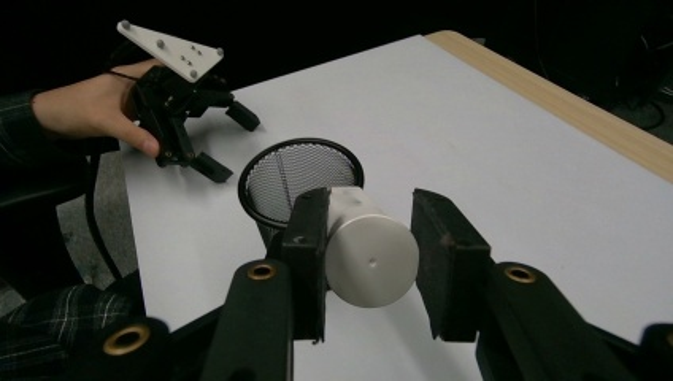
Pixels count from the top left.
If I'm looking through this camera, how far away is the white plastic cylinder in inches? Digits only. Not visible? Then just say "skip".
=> 3.5
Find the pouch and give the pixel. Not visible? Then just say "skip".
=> skip
